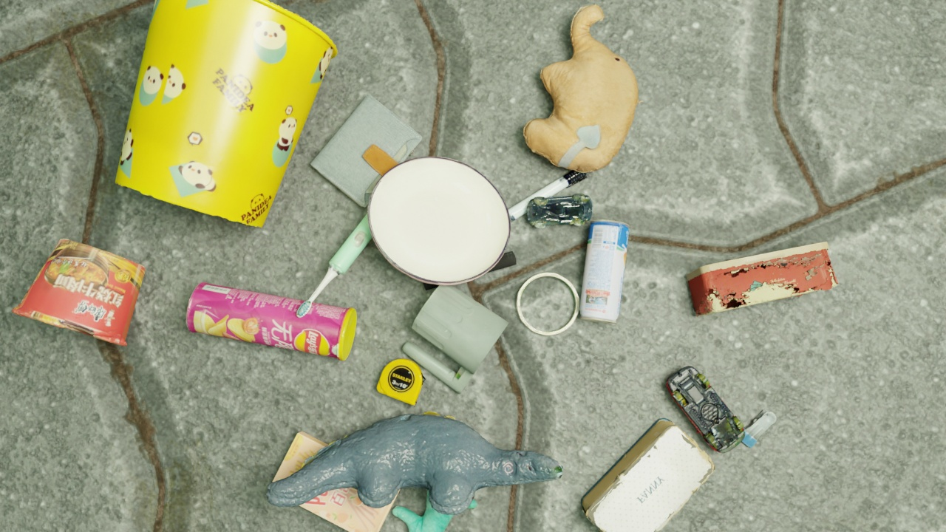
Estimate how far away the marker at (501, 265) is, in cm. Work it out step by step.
Edges: (423, 287), (515, 256)
Real size across the line of sight ≈ 13.3 cm
Size in pixels = √((515 - 423)² + (287 - 256)²) = 97 px
Focal length ≈ 680 px
Depth = focal length × real size / size in pixels = 680 × 13.3 / 97 = 93.2 cm
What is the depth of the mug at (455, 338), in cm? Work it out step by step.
Edges: (475, 300), (428, 371)
Real size across the line of sight ≈ 11.3 cm
Size in pixels = √((475 - 428)² + (371 - 300)²) = 85 px
Depth = focal length × real size / size in pixels = 680 × 11.3 / 85 = 90.4 cm
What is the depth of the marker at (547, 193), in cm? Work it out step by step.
Edges: (509, 215), (582, 172)
Real size across the line of sight ≈ 11.8 cm
Size in pixels = √((582 - 509)² + (215 - 172)²) = 85 px
Depth = focal length × real size / size in pixels = 680 × 11.8 / 85 = 94.4 cm
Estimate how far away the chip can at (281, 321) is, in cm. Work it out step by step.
Edges: (187, 306), (354, 335)
Real size across the line of sight ≈ 22.7 cm
Size in pixels = √((354 - 187)² + (335 - 306)²) = 169 px
Depth = focal length × real size / size in pixels = 680 × 22.7 / 169 = 91.3 cm
